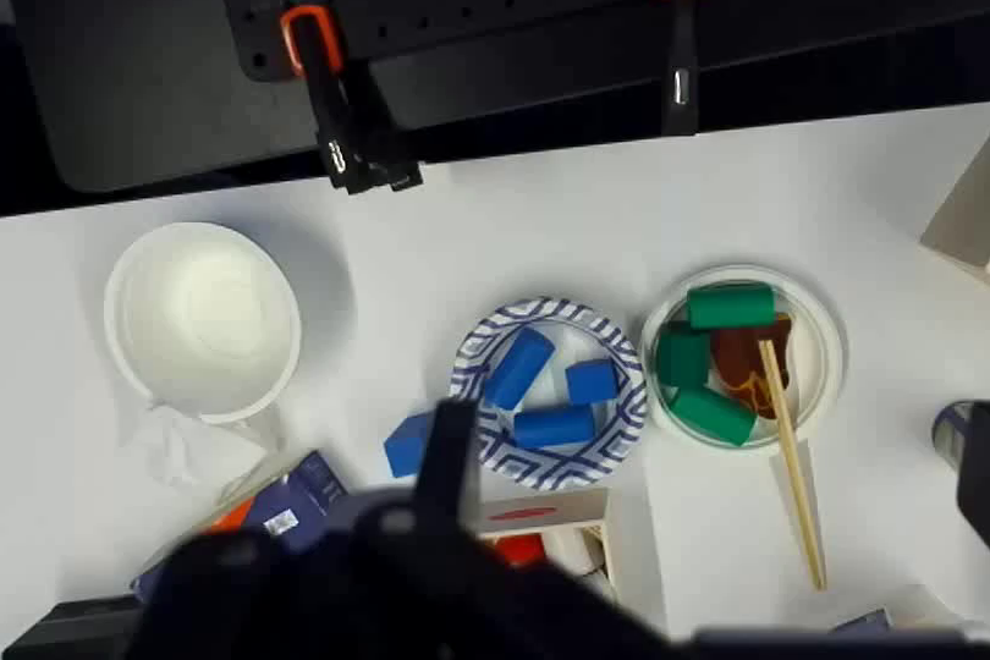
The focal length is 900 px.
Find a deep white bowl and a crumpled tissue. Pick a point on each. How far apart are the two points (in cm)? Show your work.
Deep white bowl: pixel (139, 318), depth ≈ 66.5 cm
Crumpled tissue: pixel (194, 449), depth ≈ 73.1 cm
Difference across the image ≈ 10.7 cm
Depth difference = 73.1 - 66.5 = 6.6 cm
Distance = sqrt(difference across the image^2 + depth difference^2) = sqrt(10.7^2 + 6.6^2) = 12.6 cm
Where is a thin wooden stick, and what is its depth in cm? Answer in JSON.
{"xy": [799, 488], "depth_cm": 70.4}
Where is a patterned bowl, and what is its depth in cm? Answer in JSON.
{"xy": [562, 471], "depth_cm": 68.0}
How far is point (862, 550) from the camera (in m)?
0.724
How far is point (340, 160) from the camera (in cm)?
50.1
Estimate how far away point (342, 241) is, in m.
0.710
